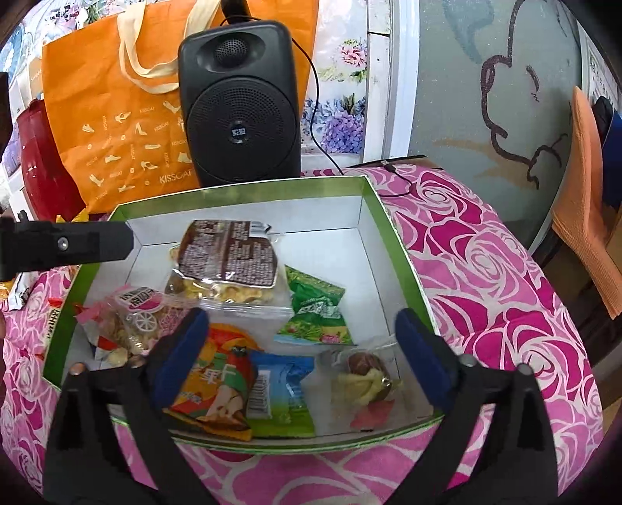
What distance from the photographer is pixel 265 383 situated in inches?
5.18

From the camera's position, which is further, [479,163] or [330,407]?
[479,163]

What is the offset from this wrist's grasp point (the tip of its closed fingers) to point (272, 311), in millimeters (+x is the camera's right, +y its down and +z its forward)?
(-22, 15, 49)

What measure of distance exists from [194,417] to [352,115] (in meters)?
0.434

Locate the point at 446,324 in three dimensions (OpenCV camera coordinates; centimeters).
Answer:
(12.9, 7.0, 17.3)

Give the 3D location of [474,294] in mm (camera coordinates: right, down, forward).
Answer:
(173, 49, 188)

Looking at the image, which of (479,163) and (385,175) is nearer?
(385,175)

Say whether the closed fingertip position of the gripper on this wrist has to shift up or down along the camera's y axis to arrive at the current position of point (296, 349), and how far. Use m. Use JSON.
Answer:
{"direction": "down", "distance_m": 0.037}

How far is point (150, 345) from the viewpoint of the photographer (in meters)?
0.120

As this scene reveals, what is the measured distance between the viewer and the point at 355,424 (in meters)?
0.113

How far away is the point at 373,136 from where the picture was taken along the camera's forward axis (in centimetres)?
37.4

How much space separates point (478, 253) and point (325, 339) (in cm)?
20.8

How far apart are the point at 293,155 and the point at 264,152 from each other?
0.106 feet

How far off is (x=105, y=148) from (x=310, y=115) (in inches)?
12.89

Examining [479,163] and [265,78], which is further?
[479,163]

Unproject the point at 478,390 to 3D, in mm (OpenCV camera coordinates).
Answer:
(55, 45, 48)

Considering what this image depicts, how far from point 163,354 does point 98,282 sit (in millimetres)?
184

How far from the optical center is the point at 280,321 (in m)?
0.178

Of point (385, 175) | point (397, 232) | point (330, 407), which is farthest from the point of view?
point (385, 175)

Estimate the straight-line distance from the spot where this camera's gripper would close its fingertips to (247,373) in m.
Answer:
0.061

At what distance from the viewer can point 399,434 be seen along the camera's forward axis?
0.075m

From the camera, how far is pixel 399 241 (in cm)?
15.4

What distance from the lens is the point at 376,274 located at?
0.208 metres

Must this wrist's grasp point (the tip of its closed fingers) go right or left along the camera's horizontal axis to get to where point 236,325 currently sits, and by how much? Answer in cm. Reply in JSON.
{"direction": "left", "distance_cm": 5.0}

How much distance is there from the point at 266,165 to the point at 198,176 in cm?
7.9

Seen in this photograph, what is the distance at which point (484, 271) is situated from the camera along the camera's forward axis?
8.05 inches

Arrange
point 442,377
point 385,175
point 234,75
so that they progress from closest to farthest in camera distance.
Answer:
point 442,377
point 234,75
point 385,175
